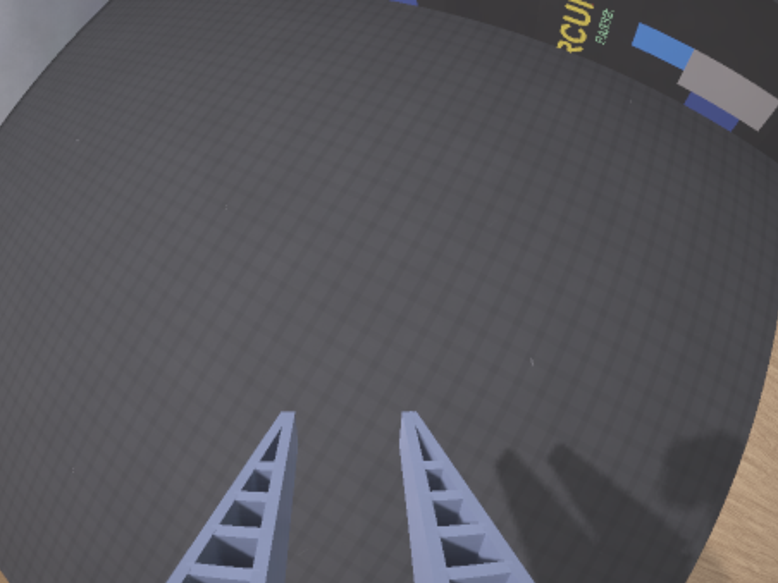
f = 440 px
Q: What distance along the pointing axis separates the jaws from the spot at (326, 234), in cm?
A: It's 23.7cm.
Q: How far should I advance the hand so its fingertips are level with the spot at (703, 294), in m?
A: Around 0.145m forward.
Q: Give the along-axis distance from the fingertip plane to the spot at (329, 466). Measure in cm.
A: 11.3cm from the fingertips.
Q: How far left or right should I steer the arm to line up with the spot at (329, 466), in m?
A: It's 0.013m to the left.
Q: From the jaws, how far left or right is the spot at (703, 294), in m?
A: Estimate: 0.290m to the right.
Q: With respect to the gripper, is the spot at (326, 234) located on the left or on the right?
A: Confirmed: left.
